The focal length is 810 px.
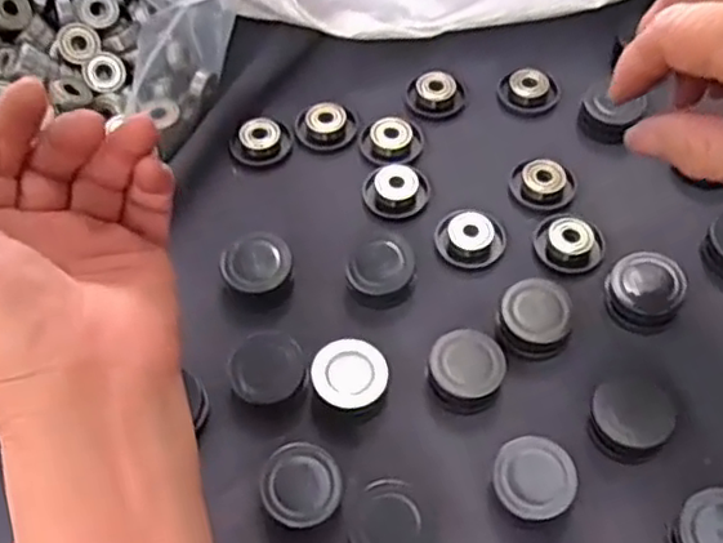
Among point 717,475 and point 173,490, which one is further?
point 717,475

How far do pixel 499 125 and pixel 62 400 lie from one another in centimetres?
28.5

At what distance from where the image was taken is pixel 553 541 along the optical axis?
320 mm

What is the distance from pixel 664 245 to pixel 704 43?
0.515 ft

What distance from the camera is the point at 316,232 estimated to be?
0.410 metres

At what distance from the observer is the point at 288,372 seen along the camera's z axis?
1.165ft

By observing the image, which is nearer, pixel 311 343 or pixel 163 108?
pixel 311 343

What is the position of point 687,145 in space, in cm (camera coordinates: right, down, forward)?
(11.2, -4.3, 27.6)

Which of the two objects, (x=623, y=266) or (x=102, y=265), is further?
(x=623, y=266)

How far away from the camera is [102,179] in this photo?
31.0cm

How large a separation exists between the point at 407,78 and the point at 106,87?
6.44 inches

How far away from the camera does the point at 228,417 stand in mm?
355

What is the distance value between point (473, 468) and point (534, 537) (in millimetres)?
37

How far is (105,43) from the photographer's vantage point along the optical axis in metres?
0.437

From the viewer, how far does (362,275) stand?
0.378m

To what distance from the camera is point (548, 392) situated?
1.168 ft

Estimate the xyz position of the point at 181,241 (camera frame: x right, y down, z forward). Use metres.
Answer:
(-0.090, -0.015, 0.401)

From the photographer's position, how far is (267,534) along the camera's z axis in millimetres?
327

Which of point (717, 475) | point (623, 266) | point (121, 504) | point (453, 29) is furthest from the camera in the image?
point (453, 29)

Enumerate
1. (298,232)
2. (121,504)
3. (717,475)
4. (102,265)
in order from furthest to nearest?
(298,232) → (717,475) → (102,265) → (121,504)

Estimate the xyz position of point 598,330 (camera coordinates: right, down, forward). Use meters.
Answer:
(0.110, 0.027, 0.372)

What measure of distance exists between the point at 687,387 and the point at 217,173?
0.839 feet

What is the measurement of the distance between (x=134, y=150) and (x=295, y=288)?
120mm
